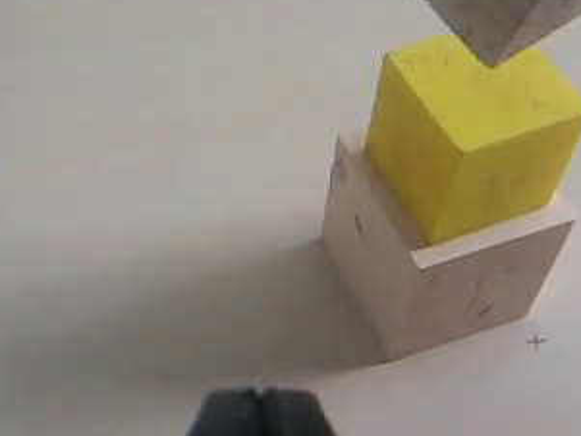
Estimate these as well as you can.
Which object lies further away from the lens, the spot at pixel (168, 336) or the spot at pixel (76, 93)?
spot at pixel (76, 93)
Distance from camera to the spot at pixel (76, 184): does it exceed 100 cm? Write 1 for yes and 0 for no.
0
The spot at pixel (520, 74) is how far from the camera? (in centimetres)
38.0
